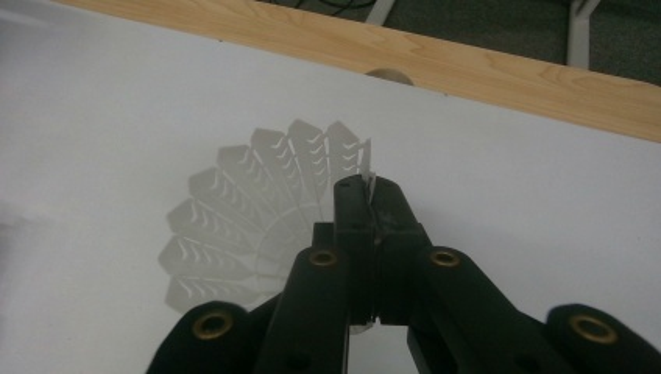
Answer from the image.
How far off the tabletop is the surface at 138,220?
approx. 0.0 cm

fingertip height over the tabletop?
approx. 9.6 cm

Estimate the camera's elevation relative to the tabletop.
approx. 19.8 cm

